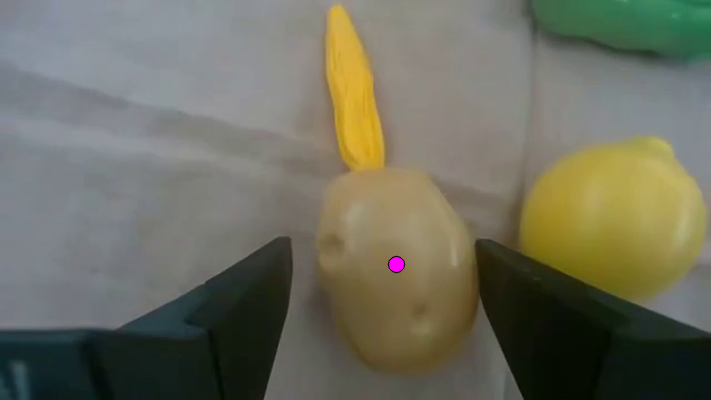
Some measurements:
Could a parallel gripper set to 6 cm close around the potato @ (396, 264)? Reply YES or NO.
YES
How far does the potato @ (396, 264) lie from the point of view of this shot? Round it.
9 cm
